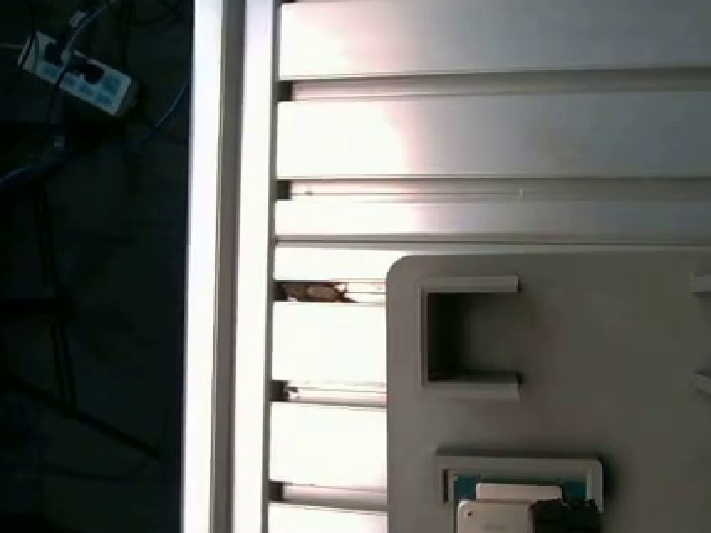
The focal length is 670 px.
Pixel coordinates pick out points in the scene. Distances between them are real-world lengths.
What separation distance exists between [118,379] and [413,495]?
3.348ft

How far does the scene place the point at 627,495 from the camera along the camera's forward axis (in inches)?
8.81

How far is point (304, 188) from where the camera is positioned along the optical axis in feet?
0.860

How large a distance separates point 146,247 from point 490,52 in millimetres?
995

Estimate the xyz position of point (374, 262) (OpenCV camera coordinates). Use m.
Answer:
(0.007, -0.002, 0.254)

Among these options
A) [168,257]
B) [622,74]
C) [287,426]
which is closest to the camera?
[622,74]

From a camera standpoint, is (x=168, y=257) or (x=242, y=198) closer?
(x=242, y=198)

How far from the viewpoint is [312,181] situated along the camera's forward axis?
26.2 centimetres

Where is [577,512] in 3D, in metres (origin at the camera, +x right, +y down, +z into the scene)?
(0.048, 0.053, 0.140)

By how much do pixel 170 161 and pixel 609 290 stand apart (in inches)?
40.19

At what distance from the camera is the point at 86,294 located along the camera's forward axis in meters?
1.178

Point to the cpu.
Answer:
(493, 528)

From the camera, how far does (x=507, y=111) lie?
0.800 ft

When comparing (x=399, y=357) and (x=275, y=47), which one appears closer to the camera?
(x=399, y=357)

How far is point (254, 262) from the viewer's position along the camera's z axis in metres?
0.263

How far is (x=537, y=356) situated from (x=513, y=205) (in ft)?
0.181

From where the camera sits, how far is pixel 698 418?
219mm

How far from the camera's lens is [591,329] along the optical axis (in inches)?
9.01
